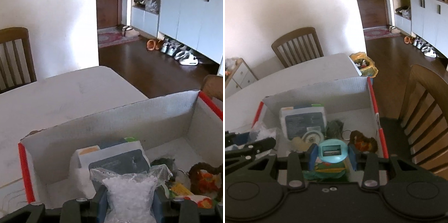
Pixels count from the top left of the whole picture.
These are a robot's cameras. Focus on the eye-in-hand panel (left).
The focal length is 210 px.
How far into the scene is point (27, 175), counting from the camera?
20.6 centimeters

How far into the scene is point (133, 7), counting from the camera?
272.1 centimeters

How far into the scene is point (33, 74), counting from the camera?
113.6 centimeters

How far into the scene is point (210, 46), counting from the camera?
184.8 centimeters

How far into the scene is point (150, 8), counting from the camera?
243.4 centimeters

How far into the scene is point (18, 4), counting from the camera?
92.8 centimeters

